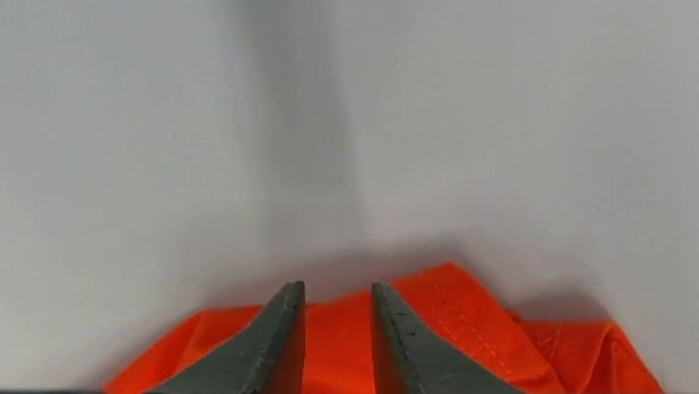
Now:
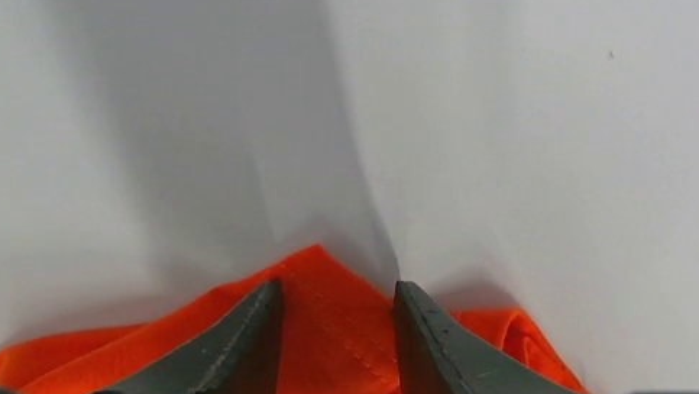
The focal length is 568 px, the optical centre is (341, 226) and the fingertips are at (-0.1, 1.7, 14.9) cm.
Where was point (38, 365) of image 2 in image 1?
[218, 329]
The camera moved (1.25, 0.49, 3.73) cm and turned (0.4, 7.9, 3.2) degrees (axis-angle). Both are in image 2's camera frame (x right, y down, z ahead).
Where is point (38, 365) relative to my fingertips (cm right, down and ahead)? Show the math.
In image 1: (218, 329)
Lens distortion: small
Without the rotation = (218, 329) rotated by (-0.4, -7.9, -3.2) degrees = (139, 347)
Shift in x = 139 - 38 = 101 px
Pixels from centre = 139 - 341 = -202 px
Depth = (focal length * move right - pixels from centre * move ahead) / shift = (568 * 1.25 - (-202) * 3.73) / 101 = (710 - (-753.46)) / 101 = 1463.46 / 101 = 14.5 cm
Right of the camera = (x - centre x) * depth / focal length = (38 - 341) * 14.5 / 568 = -7.7 cm
Down from the camera = (y - centre y) * depth / focal length = (365 - 226) * 14.5 / 568 = 3.5 cm
Offset = (right, down, depth) - fingertips = (-7.7, 3.5, 14.5) - (-0.1, 1.7, 14.9) = (-7.6, 1.8, -0.4) cm
If I closed now, would that point be between the fingertips? no
